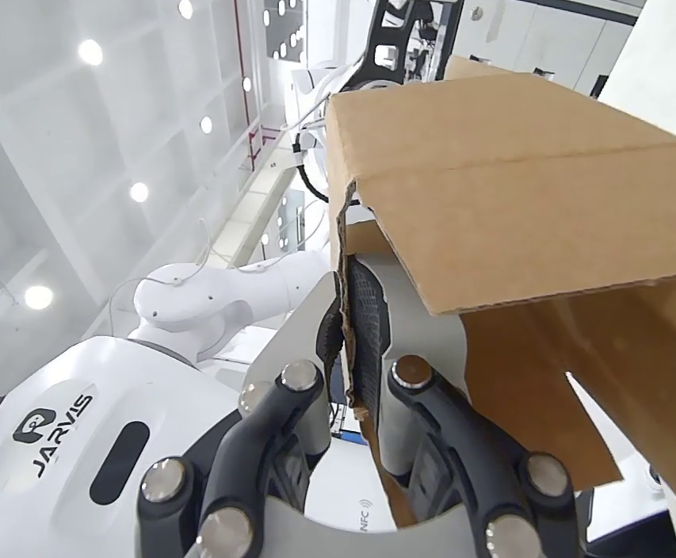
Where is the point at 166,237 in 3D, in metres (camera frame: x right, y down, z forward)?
(-2.160, -0.515, 5.001)

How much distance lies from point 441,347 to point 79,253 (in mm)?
4636

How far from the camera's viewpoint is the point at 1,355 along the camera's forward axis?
11.136ft

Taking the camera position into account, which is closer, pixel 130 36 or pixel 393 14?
pixel 393 14

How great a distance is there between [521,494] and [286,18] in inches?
282.42

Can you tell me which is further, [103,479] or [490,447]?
[103,479]

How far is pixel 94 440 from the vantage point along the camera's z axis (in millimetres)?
330

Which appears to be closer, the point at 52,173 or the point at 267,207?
the point at 52,173

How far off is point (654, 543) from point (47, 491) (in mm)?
944

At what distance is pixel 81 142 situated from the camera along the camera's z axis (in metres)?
3.82

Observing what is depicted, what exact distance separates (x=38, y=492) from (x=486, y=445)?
0.37 m

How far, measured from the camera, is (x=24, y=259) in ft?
11.50

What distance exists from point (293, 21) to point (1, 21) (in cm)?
400.1

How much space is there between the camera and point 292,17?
5880mm

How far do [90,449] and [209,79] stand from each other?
19.544 feet

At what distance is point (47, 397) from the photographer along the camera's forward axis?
358 mm

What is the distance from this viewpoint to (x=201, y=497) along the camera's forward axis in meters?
0.07

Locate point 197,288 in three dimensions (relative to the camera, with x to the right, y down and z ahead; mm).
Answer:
(-190, 13, 533)

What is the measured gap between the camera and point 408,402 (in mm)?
81

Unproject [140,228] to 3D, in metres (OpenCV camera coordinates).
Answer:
(-2.289, -0.575, 4.621)

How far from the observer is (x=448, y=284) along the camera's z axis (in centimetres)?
7.4

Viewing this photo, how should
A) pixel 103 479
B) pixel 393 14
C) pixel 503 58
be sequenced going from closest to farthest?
pixel 393 14, pixel 103 479, pixel 503 58

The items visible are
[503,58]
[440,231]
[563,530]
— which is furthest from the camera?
[503,58]
